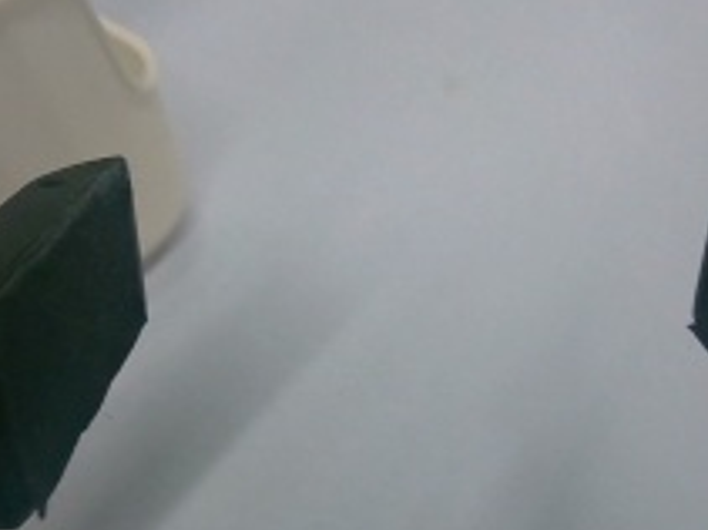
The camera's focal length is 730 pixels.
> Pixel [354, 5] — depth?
Maybe 11.0 inches.
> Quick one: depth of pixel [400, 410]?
Looks like 6.9 inches.
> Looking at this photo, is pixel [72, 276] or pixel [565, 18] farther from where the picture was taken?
Pixel [565, 18] is farther.
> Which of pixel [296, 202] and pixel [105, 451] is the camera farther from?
Pixel [296, 202] is farther.
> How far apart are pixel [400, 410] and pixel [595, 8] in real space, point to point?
My estimate is 6.9 inches.
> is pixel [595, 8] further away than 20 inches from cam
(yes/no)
No
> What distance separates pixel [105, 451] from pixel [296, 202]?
Best guess: 3.4 inches.
